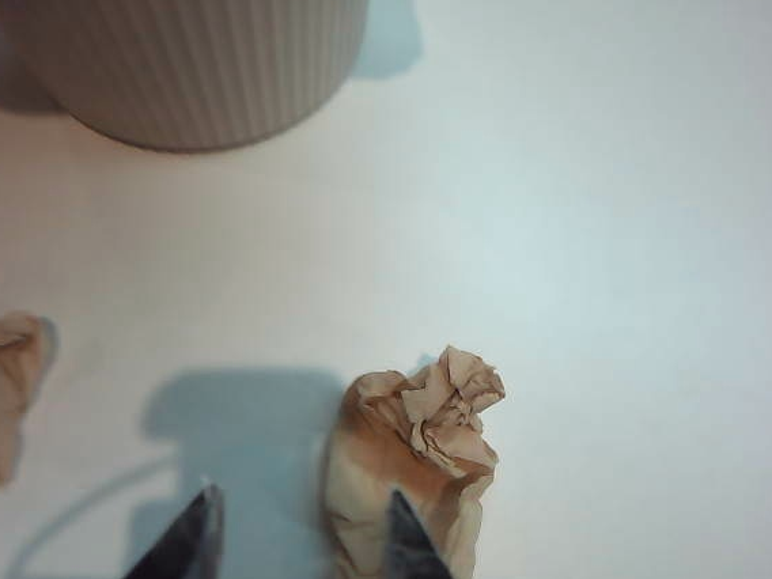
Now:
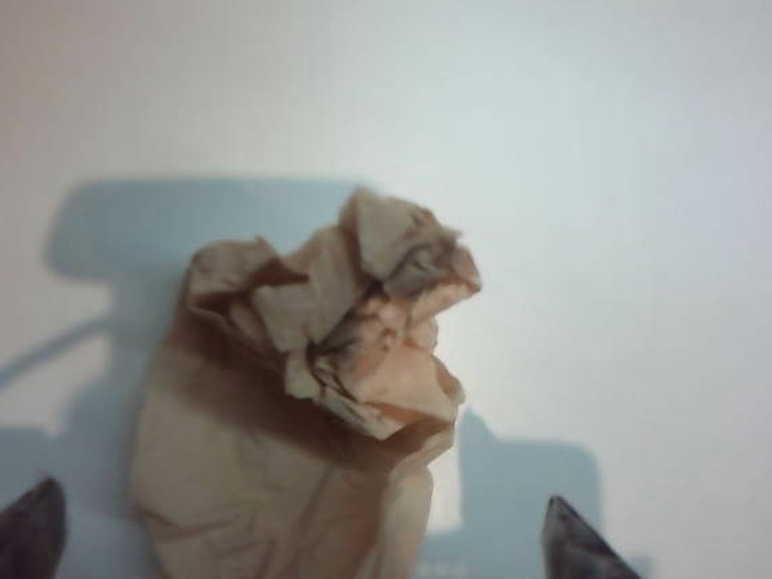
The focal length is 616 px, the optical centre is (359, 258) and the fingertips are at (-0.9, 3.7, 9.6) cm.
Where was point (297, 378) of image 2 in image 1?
[416, 438]
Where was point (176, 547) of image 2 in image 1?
[349, 533]
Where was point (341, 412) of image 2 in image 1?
[437, 461]
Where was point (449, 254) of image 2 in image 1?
[490, 377]
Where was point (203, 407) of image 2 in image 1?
[358, 462]
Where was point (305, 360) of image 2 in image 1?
[420, 430]
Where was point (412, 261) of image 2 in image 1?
[473, 380]
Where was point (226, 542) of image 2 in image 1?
[375, 532]
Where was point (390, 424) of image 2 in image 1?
[461, 469]
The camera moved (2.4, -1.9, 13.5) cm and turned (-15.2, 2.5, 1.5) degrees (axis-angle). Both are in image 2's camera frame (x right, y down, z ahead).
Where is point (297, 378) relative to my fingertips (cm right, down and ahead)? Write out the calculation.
Match in image 1: (416, 438)
Lens distortion: small
With the camera's turn undone = (416, 438) rotated by (15.2, -2.5, -1.5) degrees = (390, 268)
Parallax in y = 268 − 378 = -110 px
Pixels from centre = 268 − 258 = 10 px
Depth = (focal length × move down − pixels from centre × move ahead) ÷ parallax = (616 × (-1.9) − 10 × 13.5) ÷ (-110) = (-1170.4 − 135) ÷ (-110) = -1305.4 ÷ (-110) = 11.9 cm
Right of the camera = (x − centre x) × depth ÷ focal length = (297 − 359) × 11.9 ÷ 616 = -1.2 cm
Down from the camera = (y − centre y) × depth ÷ focal length = (378 − 258) × 11.9 ÷ 616 = 2.3 cm
From the fingertips = (right, down, depth) − fingertips = (-1.2, 2.3, 11.9) − (-0.9, 3.7, 9.6) = (-0.3, -1.4, 2.3) cm
Would the fingertips close on that exact spot? no
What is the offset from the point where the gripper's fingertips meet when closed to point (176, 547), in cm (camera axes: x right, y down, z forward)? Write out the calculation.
Match in image 1: (349, 533)
Lens distortion: small
With the camera's turn undone = (349, 533) rotated by (15.2, -2.5, -1.5) degrees = (328, 355)
Parallax in y = 355 − 547 = -192 px
Pixels from centre = 355 − 258 = 97 px
Depth = (focal length × move down − pixels from centre × move ahead) ÷ parallax = (616 × (-1.9) − 97 × 13.5) ÷ (-192) = (-1170.4 − 1309.5) ÷ (-192) = -2479.9 ÷ (-192) = 12.9 cm
Right of the camera = (x − centre x) × depth ÷ focal length = (176 − 359) × 12.9 ÷ 616 = -3.8 cm
Down from the camera = (y − centre y) × depth ÷ focal length = (547 − 258) × 12.9 ÷ 616 = 6.1 cm
From the fingertips = (right, down, depth) − fingertips = (-3.8, 6.1, 12.9) − (-0.9, 3.7, 9.6) = (-2.9, 2.4, 3.3) cm
Would the fingertips close on that exact spot? no
